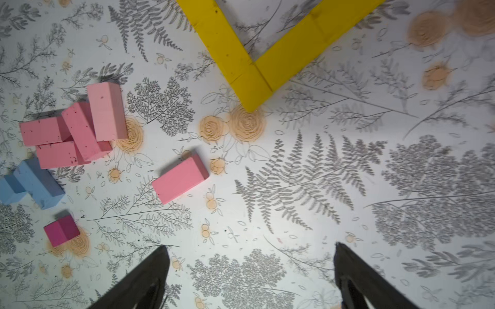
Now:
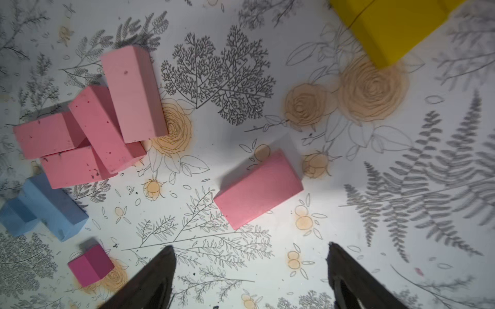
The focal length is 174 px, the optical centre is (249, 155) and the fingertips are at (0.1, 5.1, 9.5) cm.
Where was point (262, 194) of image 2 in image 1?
[180, 181]
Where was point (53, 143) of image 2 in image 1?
[47, 136]
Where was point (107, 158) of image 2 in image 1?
[83, 150]
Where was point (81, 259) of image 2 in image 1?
[55, 223]
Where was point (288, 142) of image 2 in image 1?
[202, 150]
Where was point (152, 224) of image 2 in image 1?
[112, 201]
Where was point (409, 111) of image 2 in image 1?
[267, 138]
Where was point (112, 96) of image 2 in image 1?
[91, 111]
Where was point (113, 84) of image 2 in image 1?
[93, 103]
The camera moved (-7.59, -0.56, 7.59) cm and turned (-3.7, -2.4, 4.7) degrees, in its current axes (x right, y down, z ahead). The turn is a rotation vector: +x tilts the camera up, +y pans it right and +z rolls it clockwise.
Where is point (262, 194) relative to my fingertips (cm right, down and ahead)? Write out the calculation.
In image 1: (180, 181)
Lens distortion: small
With the camera's turn undone = (180, 181) rotated by (3.7, 2.4, -4.7) degrees = (191, 174)
Shift in x = 191 - 262 = -71 px
Pixels from centre = 191 - 249 = -58 px
Depth = (focal length · move right - pixels from centre · move ahead) / shift = (174 · (-7.59) - (-58) · 7.59) / (-71) = (-1320.66 - (-440.22)) / (-71) = -880.44 / (-71) = 12.4 cm
Right of the camera ≈ 0.9 cm
Down from the camera ≈ 2.6 cm
From the fingertips = (right, down, depth) - fingertips = (0.9, 2.6, 12.4) - (0.1, 5.1, 9.5) = (0.8, -2.5, 2.9) cm
Between the fingers? no
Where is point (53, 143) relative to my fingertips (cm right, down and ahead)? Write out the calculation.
In image 1: (47, 136)
Lens distortion: small
With the camera's turn undone = (47, 136) rotated by (3.7, 2.4, -4.7) degrees = (61, 141)
Shift in x = 61 - 53 = 8 px, too small to triangulate
Depth ≈ 14.9 cm
Right of the camera = (x - centre x) · depth / focal length = (53 - 249) · 14.9 / 174 = -16.8 cm
Down from the camera = (y - centre y) · depth / focal length = (143 - 155) · 14.9 / 174 = -1.0 cm
From the fingertips = (right, down, depth) - fingertips = (-16.8, -1.0, 14.9) - (0.1, 5.1, 9.5) = (-16.9, -6.1, 5.4) cm
Between the fingers? no
